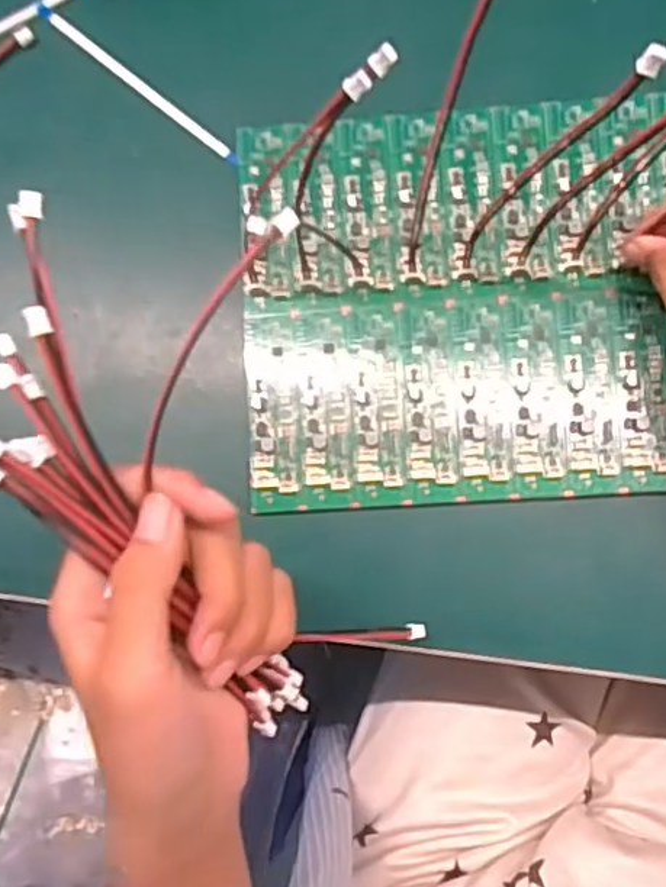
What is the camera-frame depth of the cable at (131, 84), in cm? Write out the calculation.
Edges: (47, 14), (234, 161)
Real size parallel to the image plane ≈ 10.7 cm
Apparent size = sqrt((234 - 47)^2 + (161 - 14)^2) = 238 px
Focal length ≈ 830 px
Depth = focal length * real size / apparent size = 830 * 10.7 / 238 = 37.3 cm
